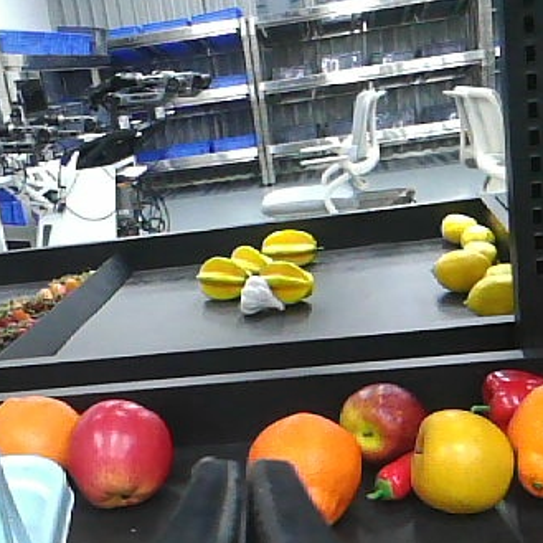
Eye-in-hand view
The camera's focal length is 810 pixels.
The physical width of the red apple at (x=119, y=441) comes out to 4in.
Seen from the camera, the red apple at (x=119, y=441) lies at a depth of 28in.
